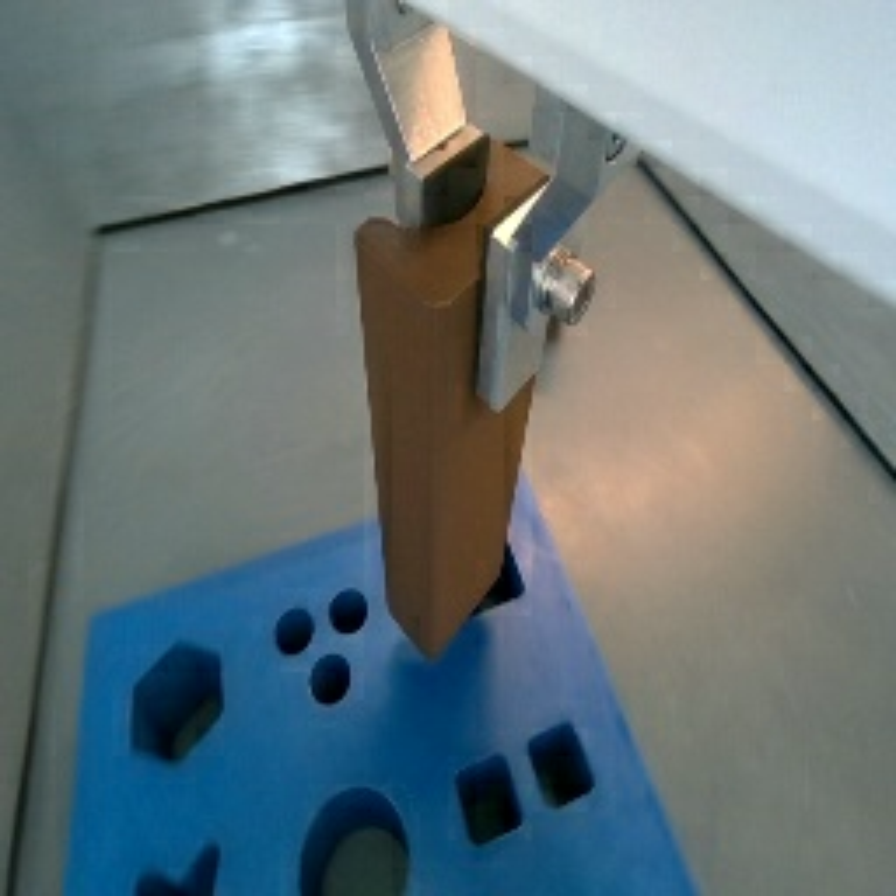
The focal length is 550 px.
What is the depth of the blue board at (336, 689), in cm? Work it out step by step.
True span ≈ 23.7 cm
Opposite edges: (85, 689), (610, 689)
Span in pixels = 610 - 85 = 525 px
Depth = focal length × true span / span in pixels = 550 × 23.7 / 525 = 24.8 cm
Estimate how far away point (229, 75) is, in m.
0.504
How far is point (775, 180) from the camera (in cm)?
6.1
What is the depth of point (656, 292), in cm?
47.0
